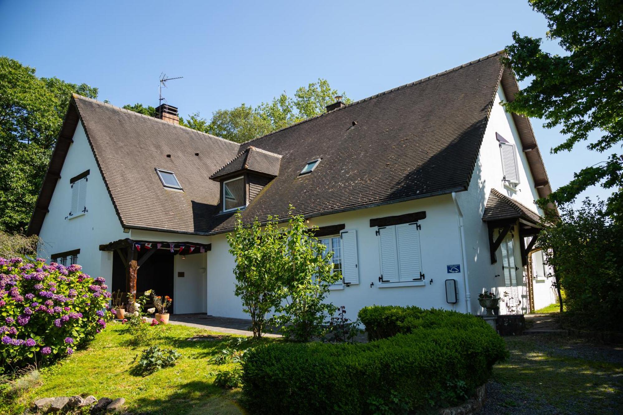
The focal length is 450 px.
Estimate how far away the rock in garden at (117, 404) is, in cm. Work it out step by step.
Endpoints: (106, 409), (125, 399)
Physical span ≈ 29.2 cm
Span in the image = sqrt((125 - 106)^2 + (409 - 399)^2) = 21 px
Distance from the camera = focal length * physical span / span in the image = 450 * 29.2 / 21 = 625.7 cm
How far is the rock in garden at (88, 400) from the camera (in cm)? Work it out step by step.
Endpoints: (78, 406), (96, 398)
Physical span ≈ 26.8 cm
Span in the image = sqrt((96 - 78)^2 + (406 - 398)^2) = 20 px
Distance from the camera = focal length * physical span / span in the image = 450 * 26.8 / 20 = 603.0 cm
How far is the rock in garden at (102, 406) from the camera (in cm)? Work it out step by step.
Endpoints: (108, 397), (93, 414)
Physical span ≈ 32.2 cm
Span in the image = sqrt((108 - 93)^2 + (414 - 397)^2) = 23 px
Distance from the camera = focal length * physical span / span in the image = 450 * 32.2 / 23 = 630.0 cm
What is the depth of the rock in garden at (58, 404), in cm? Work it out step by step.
Endpoints: (65, 396), (51, 411)
Physical span ≈ 28.6 cm
Span in the image = sqrt((65 - 51)^2 + (411 - 396)^2) = 21 px
Distance from the camera = focal length * physical span / span in the image = 450 * 28.6 / 21 = 612.9 cm
